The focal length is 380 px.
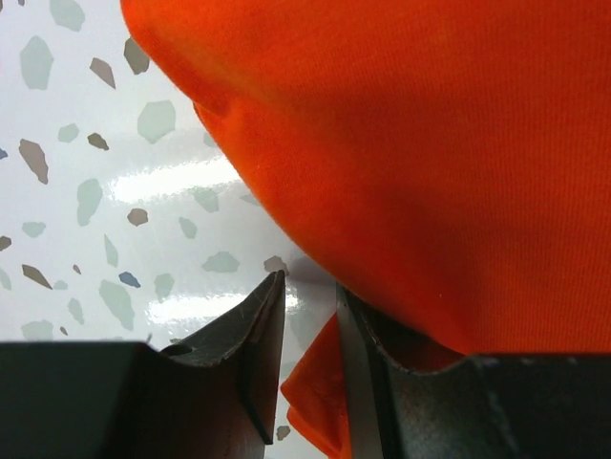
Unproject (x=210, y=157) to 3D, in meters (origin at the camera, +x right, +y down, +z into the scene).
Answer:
(-0.041, -0.031, 0.150)

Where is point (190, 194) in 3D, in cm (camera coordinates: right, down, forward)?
(-5.1, -1.7, 15.6)

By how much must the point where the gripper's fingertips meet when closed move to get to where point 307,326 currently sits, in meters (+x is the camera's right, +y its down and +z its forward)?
(-0.001, 0.021, 0.012)

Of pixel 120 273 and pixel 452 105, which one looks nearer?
pixel 452 105

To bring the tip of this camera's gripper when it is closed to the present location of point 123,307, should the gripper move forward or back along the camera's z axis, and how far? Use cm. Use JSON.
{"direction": "forward", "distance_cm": 3.0}

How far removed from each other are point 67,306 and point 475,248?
0.627 feet

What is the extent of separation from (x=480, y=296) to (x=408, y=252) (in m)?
0.02

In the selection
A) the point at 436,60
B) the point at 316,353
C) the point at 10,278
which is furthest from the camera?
the point at 10,278

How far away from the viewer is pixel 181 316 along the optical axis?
174 mm

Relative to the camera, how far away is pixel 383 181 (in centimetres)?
10.6

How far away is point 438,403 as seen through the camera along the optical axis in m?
0.04

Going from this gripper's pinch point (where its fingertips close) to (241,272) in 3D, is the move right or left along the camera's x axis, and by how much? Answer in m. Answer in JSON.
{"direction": "left", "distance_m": 0.030}

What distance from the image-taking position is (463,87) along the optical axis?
9.0cm

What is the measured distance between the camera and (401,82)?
0.09 m

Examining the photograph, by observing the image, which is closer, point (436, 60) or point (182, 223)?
point (436, 60)

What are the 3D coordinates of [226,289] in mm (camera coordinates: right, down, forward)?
(-38, 24, 165)

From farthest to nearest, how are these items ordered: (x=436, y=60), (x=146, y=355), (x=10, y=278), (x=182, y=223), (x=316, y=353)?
(x=10, y=278), (x=182, y=223), (x=316, y=353), (x=436, y=60), (x=146, y=355)

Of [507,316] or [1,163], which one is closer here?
[507,316]

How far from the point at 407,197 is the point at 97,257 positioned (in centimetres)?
14.7

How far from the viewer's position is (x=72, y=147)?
0.532 feet

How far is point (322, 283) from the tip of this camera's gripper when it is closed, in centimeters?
0.8

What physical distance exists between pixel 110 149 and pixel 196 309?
0.08m

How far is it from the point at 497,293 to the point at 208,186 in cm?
11.3

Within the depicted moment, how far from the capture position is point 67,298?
18.6 cm

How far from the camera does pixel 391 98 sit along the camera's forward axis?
0.10 metres

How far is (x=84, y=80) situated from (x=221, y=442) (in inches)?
6.10

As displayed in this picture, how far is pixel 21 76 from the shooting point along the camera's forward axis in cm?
15.8
